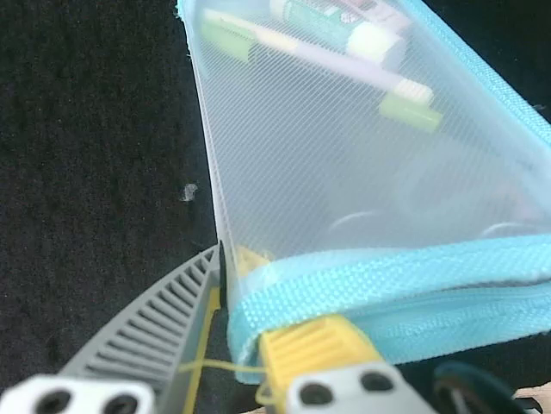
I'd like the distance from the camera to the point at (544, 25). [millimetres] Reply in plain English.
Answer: In camera coordinates, the point at (544, 25) has a depth of 258 mm.
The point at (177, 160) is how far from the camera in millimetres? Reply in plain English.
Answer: The distance from the camera to the point at (177, 160) comes out to 273 mm.
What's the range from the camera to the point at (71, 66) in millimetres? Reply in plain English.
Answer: Looking through the camera, the point at (71, 66) is about 278 mm away.
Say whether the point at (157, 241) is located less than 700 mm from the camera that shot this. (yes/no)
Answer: Yes.
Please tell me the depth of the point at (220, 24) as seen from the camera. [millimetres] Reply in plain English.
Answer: The point at (220, 24) lies at roughly 268 mm from the camera.
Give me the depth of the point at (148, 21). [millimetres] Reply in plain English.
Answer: Along the camera's viewing axis, the point at (148, 21) is 274 mm out.
